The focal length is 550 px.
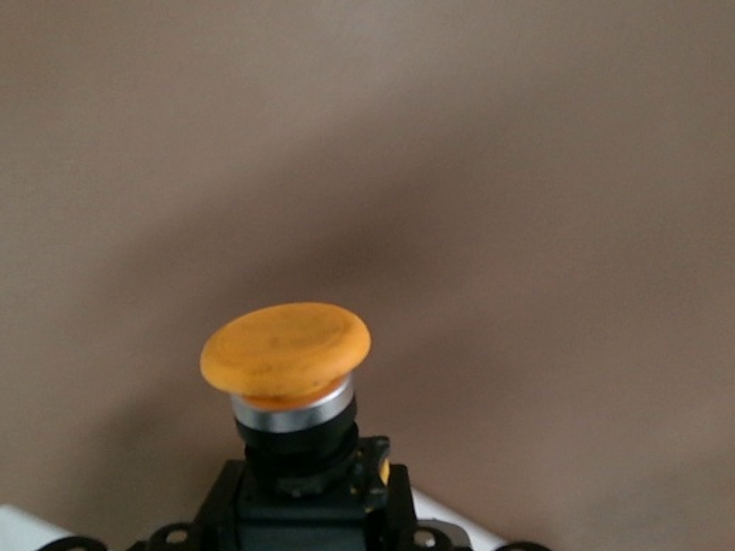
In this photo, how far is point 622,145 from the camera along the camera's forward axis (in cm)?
45.0

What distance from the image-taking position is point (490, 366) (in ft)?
1.69

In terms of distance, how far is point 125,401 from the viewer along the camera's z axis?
0.52 metres

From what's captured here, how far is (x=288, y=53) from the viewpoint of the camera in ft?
1.38

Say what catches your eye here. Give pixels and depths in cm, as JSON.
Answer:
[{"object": "button", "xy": [285, 354], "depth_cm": 12.4}]

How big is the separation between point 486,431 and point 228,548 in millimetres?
445

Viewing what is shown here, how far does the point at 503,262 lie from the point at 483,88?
0.14 m

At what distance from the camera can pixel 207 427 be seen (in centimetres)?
52.8

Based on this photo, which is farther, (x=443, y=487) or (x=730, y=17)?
(x=443, y=487)

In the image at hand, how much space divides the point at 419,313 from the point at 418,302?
1.1 centimetres

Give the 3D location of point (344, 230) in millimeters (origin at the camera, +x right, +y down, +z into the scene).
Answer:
(-19, -38, 467)

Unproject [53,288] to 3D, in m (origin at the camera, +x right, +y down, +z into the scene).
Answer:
(-0.279, 0.011, 0.476)

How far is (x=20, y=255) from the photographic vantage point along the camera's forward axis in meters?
0.47

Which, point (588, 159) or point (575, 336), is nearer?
point (588, 159)

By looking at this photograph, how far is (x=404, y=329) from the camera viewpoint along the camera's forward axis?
499mm

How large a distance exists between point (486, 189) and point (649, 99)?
14.2 centimetres

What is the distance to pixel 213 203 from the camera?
456 millimetres

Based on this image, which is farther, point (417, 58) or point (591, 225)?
point (591, 225)
